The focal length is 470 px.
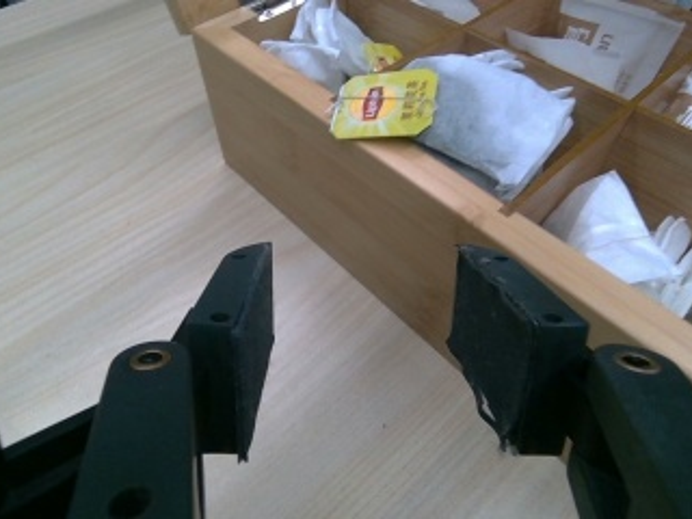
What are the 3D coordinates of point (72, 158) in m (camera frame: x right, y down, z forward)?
(-0.154, -0.057, 0.257)

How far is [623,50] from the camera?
20.8 centimetres

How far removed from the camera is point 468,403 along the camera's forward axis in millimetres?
176

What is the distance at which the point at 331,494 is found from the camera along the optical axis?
15.8 centimetres

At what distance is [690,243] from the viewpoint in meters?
0.17

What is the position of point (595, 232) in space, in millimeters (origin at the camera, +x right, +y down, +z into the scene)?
(77, -8, 147)

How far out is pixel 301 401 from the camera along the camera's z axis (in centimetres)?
17.6

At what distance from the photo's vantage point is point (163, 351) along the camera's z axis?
69 millimetres

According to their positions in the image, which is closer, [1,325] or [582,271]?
[582,271]

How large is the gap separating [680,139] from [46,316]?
0.817 ft

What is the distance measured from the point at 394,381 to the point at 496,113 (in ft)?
0.33

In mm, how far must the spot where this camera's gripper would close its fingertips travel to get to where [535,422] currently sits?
48

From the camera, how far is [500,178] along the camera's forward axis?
0.14m

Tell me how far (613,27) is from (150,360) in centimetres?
23.0

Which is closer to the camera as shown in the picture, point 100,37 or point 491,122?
point 491,122

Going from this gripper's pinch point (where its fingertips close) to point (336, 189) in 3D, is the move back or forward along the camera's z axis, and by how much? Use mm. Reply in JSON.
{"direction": "forward", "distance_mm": 63}

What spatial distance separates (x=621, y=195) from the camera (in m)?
0.15

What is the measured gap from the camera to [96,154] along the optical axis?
259mm

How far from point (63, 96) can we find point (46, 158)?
62 millimetres

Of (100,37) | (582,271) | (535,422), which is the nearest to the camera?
(535,422)

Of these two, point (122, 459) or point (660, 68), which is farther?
point (660, 68)

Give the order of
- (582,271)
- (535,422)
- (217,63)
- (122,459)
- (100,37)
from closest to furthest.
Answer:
(122,459) → (535,422) → (582,271) → (217,63) → (100,37)

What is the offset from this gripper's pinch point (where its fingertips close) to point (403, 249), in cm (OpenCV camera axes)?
(1.5, -1.1, 5.1)

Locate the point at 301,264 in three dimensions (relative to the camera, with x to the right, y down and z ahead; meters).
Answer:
(-0.020, 0.002, 0.213)

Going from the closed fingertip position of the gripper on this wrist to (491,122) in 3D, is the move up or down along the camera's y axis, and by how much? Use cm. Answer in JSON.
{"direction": "up", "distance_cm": 4.9}

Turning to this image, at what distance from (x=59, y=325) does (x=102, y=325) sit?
0.062 feet

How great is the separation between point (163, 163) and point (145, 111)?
0.172ft
